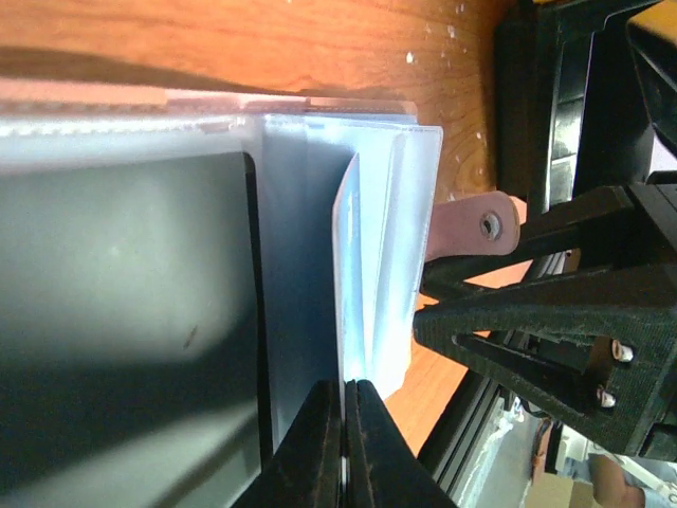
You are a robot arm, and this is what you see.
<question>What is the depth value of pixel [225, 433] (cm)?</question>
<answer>about 9.4 cm</answer>
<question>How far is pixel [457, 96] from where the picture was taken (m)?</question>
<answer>about 0.183 m</answer>
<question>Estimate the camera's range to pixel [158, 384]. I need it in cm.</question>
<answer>about 7.7 cm</answer>
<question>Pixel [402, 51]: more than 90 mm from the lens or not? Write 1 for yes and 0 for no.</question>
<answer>1</answer>
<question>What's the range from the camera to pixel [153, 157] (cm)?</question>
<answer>about 7.0 cm</answer>
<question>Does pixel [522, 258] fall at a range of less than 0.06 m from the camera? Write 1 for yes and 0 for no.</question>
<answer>0</answer>
